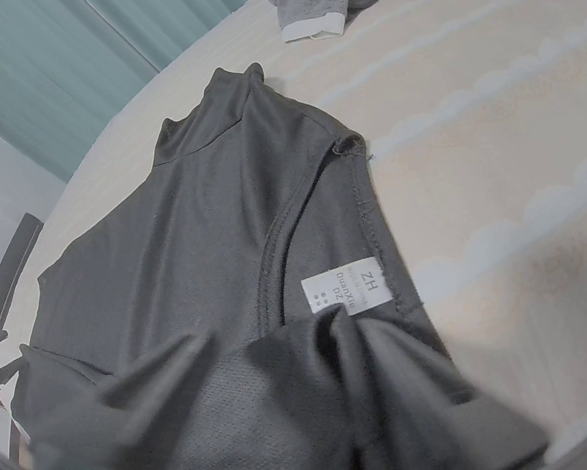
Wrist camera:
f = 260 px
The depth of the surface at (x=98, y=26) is 977 mm.
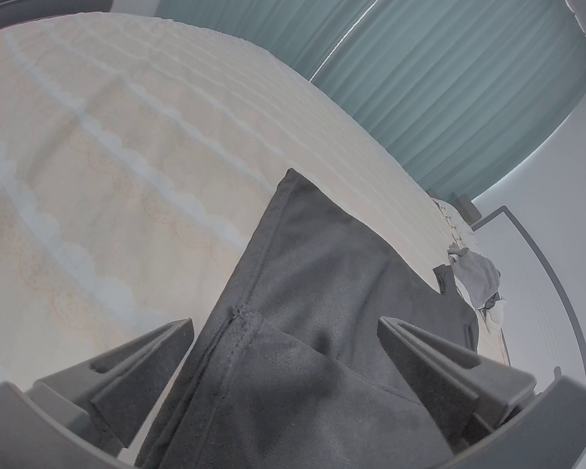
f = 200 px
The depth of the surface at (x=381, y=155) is 840 mm.
